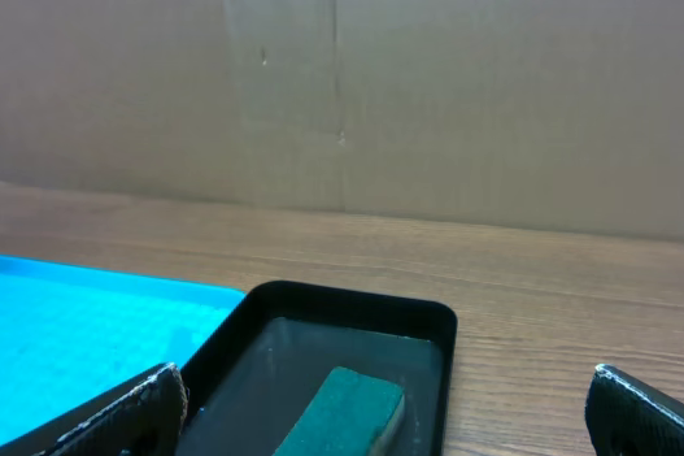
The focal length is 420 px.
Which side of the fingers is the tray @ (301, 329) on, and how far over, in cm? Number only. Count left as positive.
7.7
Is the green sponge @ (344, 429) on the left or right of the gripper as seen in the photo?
left
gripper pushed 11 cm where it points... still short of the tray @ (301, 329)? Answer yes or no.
Yes
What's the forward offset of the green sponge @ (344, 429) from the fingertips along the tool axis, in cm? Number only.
11.5
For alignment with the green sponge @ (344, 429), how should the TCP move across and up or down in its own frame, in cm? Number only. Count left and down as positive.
2.5, 14.9
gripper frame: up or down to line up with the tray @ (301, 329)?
down
